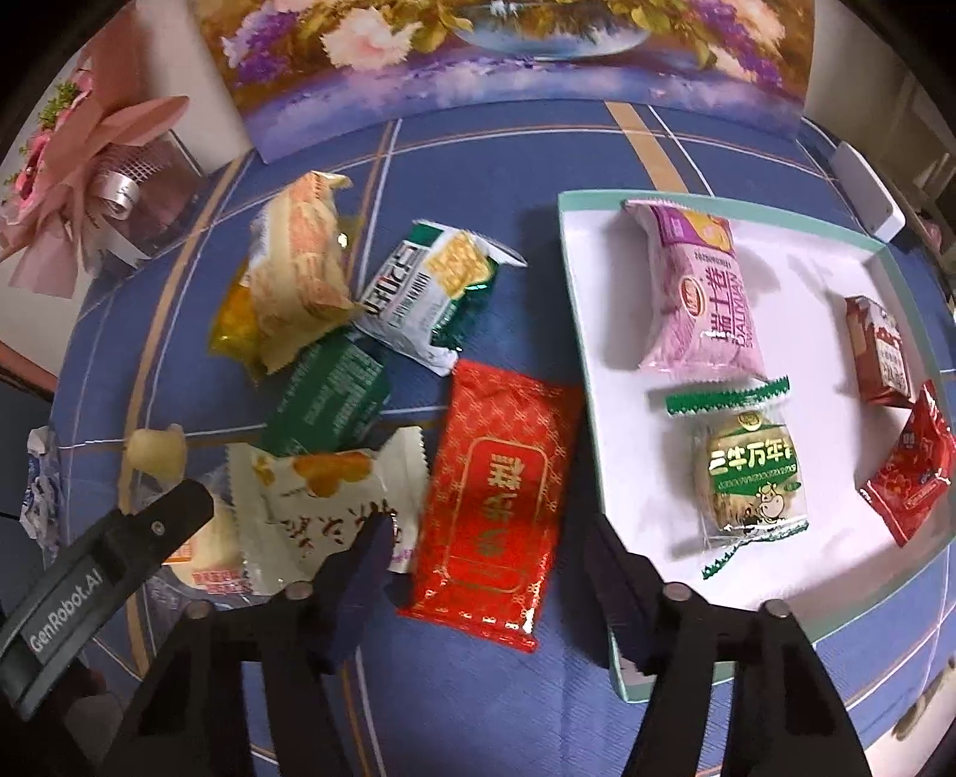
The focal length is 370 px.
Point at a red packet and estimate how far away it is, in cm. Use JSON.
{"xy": [502, 485], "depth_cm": 14.5}
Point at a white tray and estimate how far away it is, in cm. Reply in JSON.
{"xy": [598, 335], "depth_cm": 16.4}
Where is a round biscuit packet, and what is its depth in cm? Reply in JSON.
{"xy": [753, 473], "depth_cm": 11.7}
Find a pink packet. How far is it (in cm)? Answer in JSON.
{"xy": [705, 299], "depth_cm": 12.7}
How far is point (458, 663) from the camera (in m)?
0.14
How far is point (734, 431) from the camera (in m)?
0.12
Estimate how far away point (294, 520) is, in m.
0.13
